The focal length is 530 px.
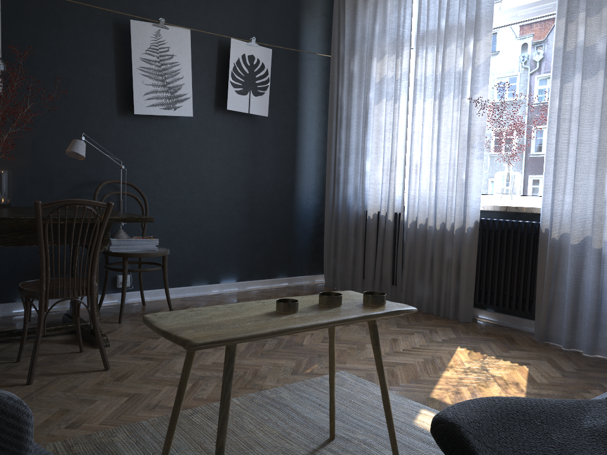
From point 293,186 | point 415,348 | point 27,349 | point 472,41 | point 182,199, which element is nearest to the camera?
point 27,349

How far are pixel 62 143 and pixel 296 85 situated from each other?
2.11 meters

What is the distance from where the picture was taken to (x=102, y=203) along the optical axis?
2342 millimetres

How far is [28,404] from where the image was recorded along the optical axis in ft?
6.85

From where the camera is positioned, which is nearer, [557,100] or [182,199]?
[557,100]

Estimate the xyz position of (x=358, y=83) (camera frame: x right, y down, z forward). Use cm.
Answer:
(48, -130, 451)

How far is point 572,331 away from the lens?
10.2 feet

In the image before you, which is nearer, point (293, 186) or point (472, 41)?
point (472, 41)

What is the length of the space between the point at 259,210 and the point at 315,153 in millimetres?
827

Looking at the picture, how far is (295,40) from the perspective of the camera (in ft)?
15.6

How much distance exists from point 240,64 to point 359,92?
1.03 metres

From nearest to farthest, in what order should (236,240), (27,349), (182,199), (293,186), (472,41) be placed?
(27,349)
(472,41)
(182,199)
(236,240)
(293,186)

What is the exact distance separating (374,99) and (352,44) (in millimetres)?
576

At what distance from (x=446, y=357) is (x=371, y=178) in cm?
191

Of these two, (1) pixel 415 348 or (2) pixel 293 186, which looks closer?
(1) pixel 415 348

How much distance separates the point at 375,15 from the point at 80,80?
2.39 metres

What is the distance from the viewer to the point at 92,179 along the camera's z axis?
12.3 ft

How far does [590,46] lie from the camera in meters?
3.00

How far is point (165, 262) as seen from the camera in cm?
358

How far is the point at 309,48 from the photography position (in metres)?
4.85

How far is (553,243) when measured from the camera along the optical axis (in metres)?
3.19

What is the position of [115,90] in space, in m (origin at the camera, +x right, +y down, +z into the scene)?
(-1.36, -1.05, 3.80)

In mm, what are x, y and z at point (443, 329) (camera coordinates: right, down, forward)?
(931, 626, 3505)
